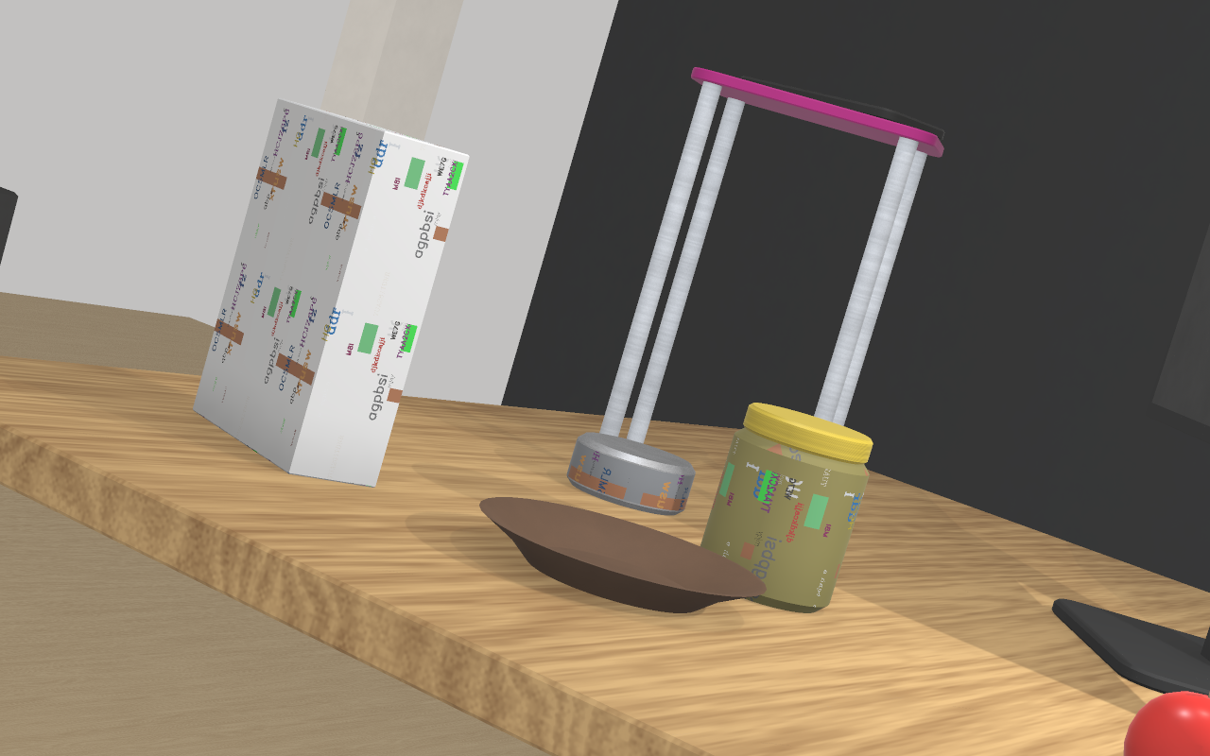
Guess how far the can at 630,473 is from the lens.
1) 0.64 metres
2) 1.34 metres
2
Guess how far the plate at 621,556 is from the lens.
1) 0.11 metres
2) 1.13 metres
3) 0.24 metres
4) 0.52 metres
2
Guess how far the box at 328,292 is from the lens.
1) 3.75 metres
2) 6.89 metres
3) 2.05 metres
4) 1.11 metres
4
